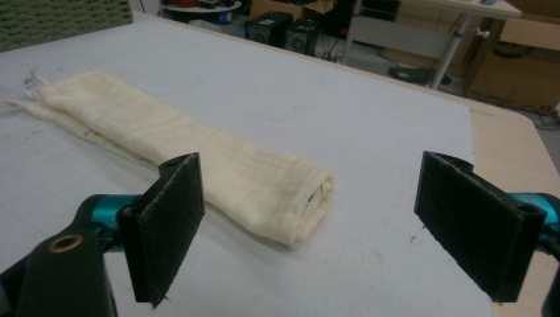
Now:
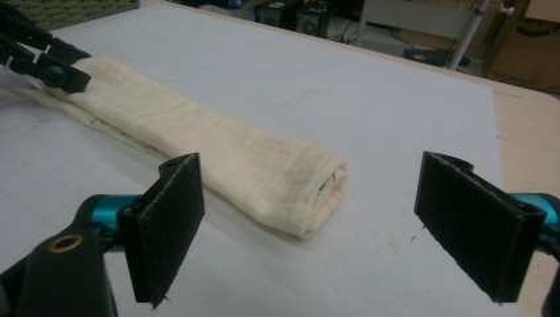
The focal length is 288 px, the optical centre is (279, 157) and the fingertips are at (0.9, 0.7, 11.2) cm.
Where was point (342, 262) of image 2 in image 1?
[329, 270]
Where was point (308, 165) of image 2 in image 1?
[297, 178]
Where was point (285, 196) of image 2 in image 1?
[276, 206]
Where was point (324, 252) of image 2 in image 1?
[312, 261]
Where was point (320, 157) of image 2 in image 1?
[308, 170]
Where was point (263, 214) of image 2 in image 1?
[254, 224]
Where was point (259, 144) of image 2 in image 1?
[250, 157]
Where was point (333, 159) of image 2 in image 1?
[321, 171]
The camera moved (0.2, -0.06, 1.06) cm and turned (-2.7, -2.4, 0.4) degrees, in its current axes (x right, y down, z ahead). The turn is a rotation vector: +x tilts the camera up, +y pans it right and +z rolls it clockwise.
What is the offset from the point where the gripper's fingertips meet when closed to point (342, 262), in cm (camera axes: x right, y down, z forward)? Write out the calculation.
Same point in image 1: (329, 270)
Lens distortion: small
With the camera's turn undone = (329, 270) rotated by (2.7, 2.4, -0.4) degrees = (341, 255)
Disparity in y = 255 − 262 = -7 px, too small to triangulate
Depth by eye ≈ 17.7 cm
Right of the camera = (x − centre x) × depth / focal length = (342 − 279) × 17.7 / 288 = 3.9 cm
Down from the camera = (y − centre y) × depth / focal length = (262 − 157) × 17.7 / 288 = 6.5 cm
Offset = (right, down, depth) − fingertips = (3.9, 6.5, 17.7) − (0.9, 0.7, 11.2) = (3.0, 5.8, 6.5) cm
Would closing now pinch that exact spot? no
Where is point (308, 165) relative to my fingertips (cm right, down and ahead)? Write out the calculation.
Same point in image 1: (297, 178)
Lens distortion: small
With the camera's turn undone = (297, 178) rotated by (2.7, 2.4, -0.4) degrees = (309, 164)
Disparity in x = 309 − 308 = 1 px, too small to triangulate
Depth by eye ≈ 19.9 cm
Right of the camera = (x − centre x) × depth / focal length = (308 − 279) × 19.9 / 288 = 2.0 cm
Down from the camera = (y − centre y) × depth / focal length = (165 − 157) × 19.9 / 288 = 0.6 cm
Offset = (right, down, depth) − fingertips = (2.0, 0.6, 19.9) − (0.9, 0.7, 11.2) = (1.1, -0.1, 8.7) cm
Would closing now pinch that exact spot? no
